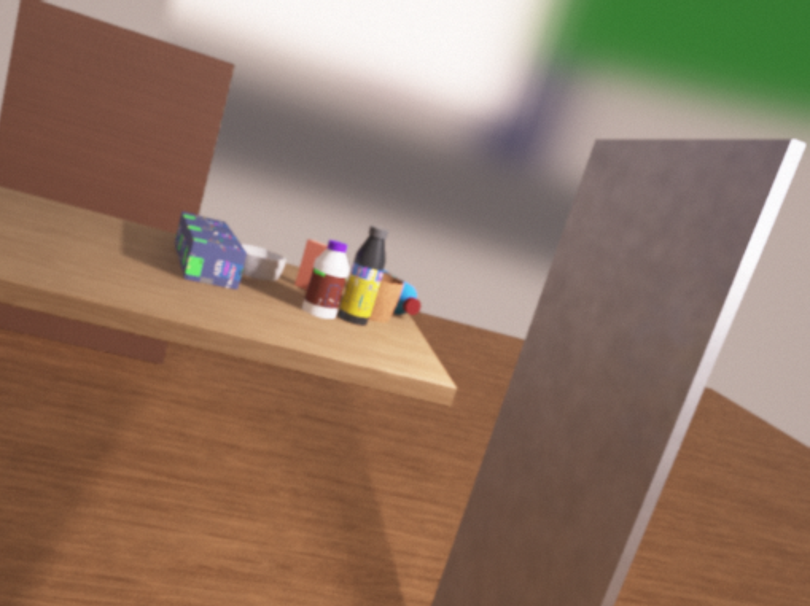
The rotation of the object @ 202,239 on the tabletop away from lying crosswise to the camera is 67°.
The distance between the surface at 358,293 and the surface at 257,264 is 21.5 centimeters.
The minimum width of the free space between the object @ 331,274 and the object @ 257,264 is 12.8 centimeters.
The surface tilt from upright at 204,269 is 0°.
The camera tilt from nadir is 79°.
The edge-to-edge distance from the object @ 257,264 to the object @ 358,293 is 16.2 centimeters.
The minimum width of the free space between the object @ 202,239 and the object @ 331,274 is 10.2 centimeters.
